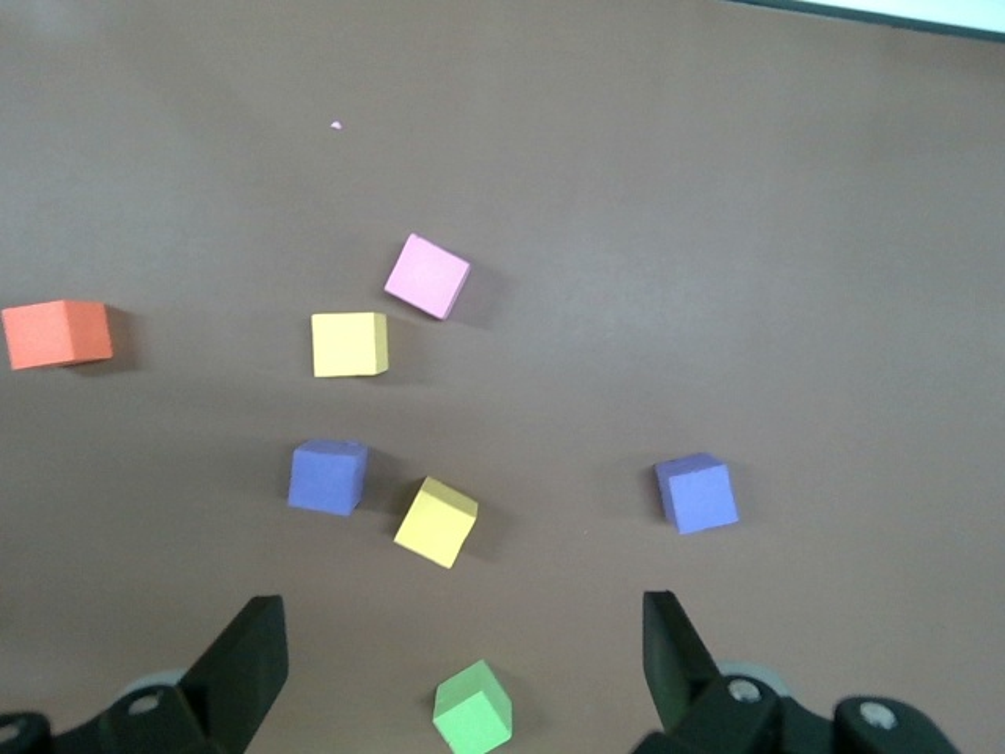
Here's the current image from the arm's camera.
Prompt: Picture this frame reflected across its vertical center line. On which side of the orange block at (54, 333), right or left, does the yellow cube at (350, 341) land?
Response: left

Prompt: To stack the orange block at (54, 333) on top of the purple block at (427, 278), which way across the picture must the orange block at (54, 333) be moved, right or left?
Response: right

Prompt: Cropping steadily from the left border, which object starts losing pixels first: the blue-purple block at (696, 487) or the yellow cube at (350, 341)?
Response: the yellow cube

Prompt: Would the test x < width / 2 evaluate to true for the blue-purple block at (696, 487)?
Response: no

